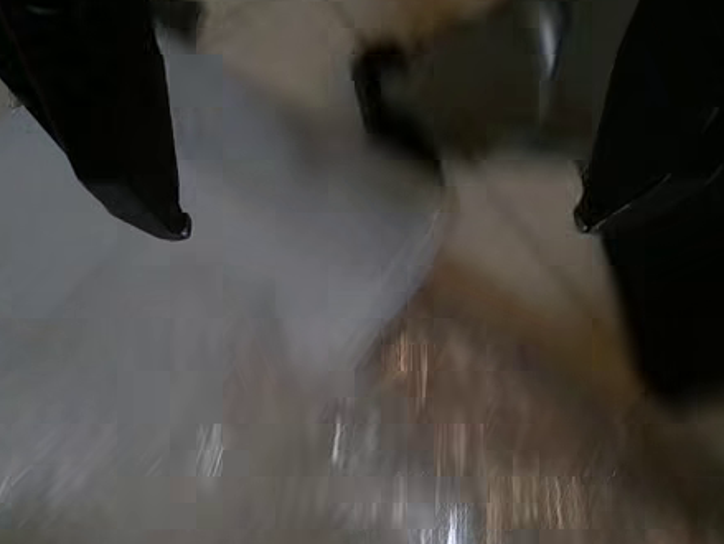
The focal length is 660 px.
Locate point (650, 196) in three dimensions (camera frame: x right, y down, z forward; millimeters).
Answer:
(42, -11, 97)

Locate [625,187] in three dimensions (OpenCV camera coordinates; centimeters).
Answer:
(4.0, -1.3, 10.2)

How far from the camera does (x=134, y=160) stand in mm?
89

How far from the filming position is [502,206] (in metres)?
0.646

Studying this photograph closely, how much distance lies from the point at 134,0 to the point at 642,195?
75mm

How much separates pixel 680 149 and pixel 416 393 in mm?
165

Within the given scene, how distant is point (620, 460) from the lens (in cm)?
27.0

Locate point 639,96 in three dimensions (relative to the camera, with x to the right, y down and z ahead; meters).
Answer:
(0.038, -0.024, 0.094)

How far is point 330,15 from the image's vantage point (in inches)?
24.06

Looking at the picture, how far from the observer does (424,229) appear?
9.62 inches

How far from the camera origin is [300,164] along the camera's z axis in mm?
254

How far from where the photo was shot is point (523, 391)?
0.267 meters

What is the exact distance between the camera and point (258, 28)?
1.959 feet

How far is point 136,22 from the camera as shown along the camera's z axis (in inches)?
3.33
